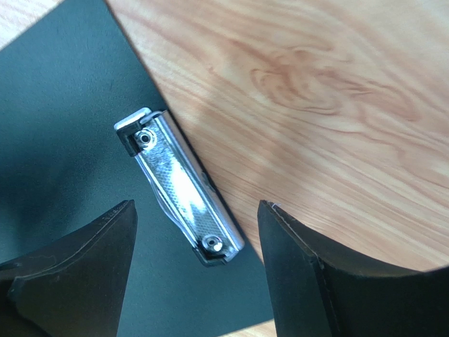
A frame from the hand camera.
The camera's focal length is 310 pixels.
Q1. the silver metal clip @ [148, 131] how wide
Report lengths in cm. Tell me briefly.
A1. Width-wise, the silver metal clip @ [148, 131] comes in at 3.1 cm.

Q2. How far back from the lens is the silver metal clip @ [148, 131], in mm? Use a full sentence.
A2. Relative to the camera, the silver metal clip @ [148, 131] sits at a depth of 160 mm.

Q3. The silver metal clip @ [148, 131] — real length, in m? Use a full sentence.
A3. Based on the photo, the length of the silver metal clip @ [148, 131] is estimated at 0.100 m.

